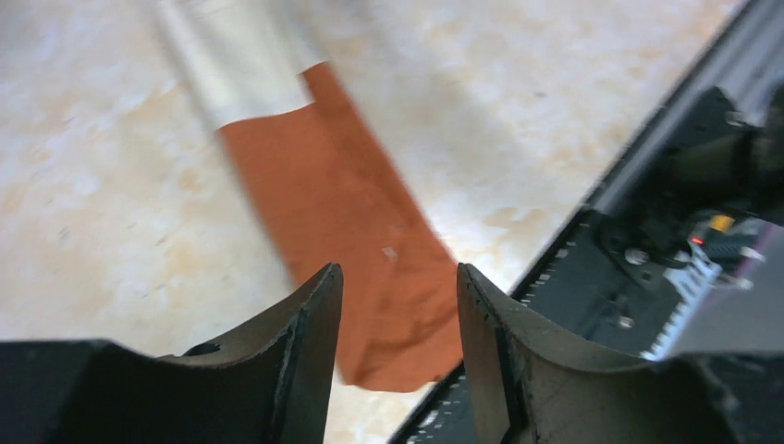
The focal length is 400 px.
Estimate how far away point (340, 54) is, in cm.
27.7
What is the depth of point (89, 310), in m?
0.224
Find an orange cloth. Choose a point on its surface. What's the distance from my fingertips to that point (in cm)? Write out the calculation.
Where the fingertips would meet: pixel (398, 274), depth ~ 14.9 cm
Orange cloth: pixel (336, 207), depth ~ 25.7 cm
Forward = object depth - fingertip depth = 25.7 - 14.9 = 10.8 cm
Right of the fingertips ~ -4.0 cm
Down from the fingertips ~ -2.9 cm
Total distance = sqrt(forward**2 + right**2 + down**2) = sqrt(10.8**2 + (-4.0)**2 + (-2.9)**2) = 11.9 cm
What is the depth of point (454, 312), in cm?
27.6
